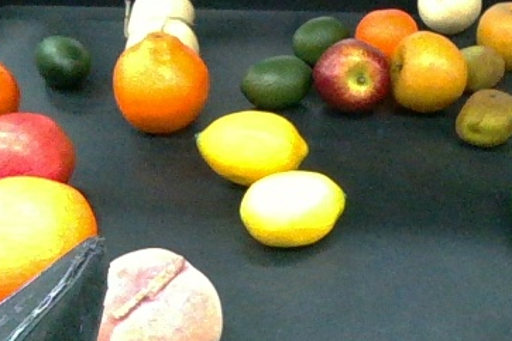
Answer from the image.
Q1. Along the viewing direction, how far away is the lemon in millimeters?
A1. 437 millimetres.

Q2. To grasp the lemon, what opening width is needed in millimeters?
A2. 86 millimetres.

